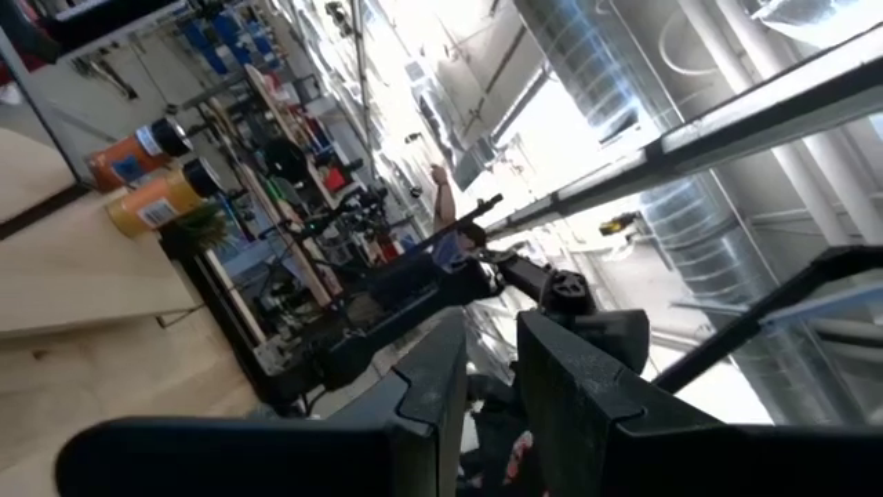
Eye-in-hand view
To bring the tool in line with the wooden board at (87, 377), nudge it left.
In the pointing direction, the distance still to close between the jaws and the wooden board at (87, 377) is 22.6 centimetres.
